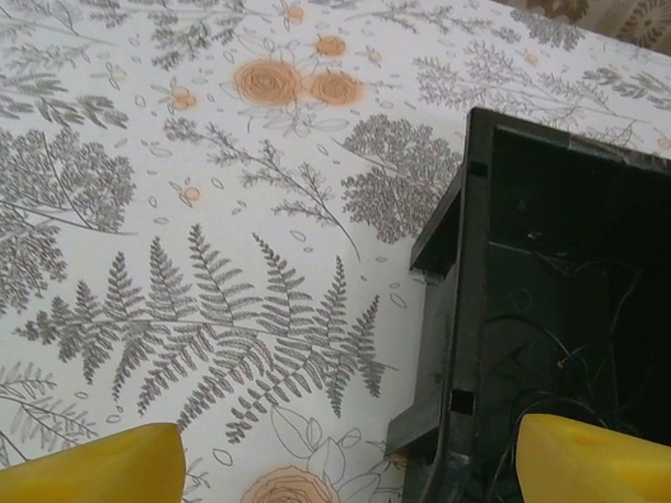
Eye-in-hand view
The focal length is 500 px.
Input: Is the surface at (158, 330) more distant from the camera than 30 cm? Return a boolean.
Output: False
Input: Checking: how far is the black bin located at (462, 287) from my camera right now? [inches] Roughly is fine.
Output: 6 in
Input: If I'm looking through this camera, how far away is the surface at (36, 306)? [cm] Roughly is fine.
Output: 21 cm
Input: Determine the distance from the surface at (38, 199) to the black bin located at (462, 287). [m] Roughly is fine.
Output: 0.20 m
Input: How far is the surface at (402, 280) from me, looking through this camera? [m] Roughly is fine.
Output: 0.25 m
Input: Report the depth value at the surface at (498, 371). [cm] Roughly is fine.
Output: 23 cm
